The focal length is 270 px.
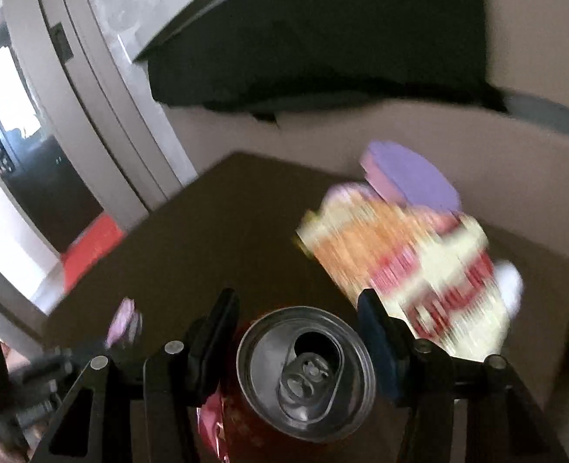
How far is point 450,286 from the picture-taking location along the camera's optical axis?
161 millimetres

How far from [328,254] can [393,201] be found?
0.085 meters

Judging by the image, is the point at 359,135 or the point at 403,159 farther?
the point at 359,135

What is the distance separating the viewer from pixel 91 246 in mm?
1482

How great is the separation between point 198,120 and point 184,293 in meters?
0.437

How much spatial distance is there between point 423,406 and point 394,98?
0.250 metres

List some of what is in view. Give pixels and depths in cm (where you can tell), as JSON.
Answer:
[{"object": "red wrapper scrap", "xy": [212, 426]}, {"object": "red drink can", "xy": [306, 374], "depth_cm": 8.6}, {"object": "orange-and-yellow snack bag", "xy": [408, 265], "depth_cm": 18.2}, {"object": "purple box", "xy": [412, 178], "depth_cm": 23.3}]

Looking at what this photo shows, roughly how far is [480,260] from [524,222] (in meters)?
0.100

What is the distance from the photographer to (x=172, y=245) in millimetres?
356

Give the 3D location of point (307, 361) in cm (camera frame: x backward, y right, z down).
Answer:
(-9.0, 0.8, 4.7)

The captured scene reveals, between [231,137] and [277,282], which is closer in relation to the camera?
[277,282]

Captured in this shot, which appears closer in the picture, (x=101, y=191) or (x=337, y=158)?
(x=337, y=158)

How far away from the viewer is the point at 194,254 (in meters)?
0.330

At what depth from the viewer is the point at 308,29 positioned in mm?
204

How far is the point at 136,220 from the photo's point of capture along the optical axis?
782mm

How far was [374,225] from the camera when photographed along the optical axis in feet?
0.684

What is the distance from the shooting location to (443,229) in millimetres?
181

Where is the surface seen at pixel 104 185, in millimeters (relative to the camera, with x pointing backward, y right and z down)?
(-673, -548, -135)
